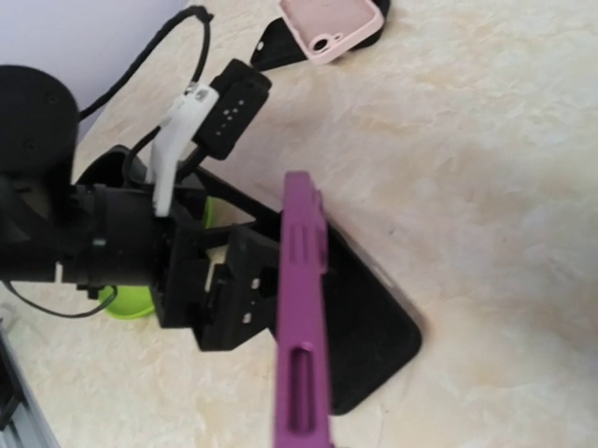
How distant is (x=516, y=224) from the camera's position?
0.263 m

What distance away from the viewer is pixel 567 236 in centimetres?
24.2

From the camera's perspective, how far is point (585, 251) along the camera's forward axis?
233 millimetres

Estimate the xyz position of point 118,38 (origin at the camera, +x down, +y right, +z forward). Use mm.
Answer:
(-300, -285, 715)

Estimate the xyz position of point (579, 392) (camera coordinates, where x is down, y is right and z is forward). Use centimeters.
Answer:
(8.1, 13.8, 20.3)

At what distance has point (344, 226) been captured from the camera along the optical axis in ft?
1.089

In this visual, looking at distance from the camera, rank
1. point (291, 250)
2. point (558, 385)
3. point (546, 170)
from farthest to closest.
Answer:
point (546, 170) > point (558, 385) > point (291, 250)

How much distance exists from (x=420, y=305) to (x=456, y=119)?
0.453ft

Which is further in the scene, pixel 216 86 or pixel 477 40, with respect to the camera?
pixel 477 40

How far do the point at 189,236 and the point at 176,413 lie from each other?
0.168m

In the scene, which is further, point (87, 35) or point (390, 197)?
point (87, 35)

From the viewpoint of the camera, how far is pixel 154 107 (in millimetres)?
593

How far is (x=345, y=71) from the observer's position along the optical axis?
415 mm

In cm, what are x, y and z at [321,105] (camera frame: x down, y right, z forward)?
(-10.3, 2.4, 40.9)

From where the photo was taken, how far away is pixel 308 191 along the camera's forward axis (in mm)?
125

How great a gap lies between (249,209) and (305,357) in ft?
0.926

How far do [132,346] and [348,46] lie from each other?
1.056 ft

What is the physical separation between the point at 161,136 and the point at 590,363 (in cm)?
25.1

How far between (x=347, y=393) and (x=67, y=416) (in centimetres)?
28.4

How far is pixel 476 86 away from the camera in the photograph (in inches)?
12.87

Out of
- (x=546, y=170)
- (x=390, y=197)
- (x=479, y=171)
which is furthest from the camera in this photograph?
(x=390, y=197)

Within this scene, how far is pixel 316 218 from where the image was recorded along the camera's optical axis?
0.113m

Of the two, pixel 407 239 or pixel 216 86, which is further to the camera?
pixel 407 239
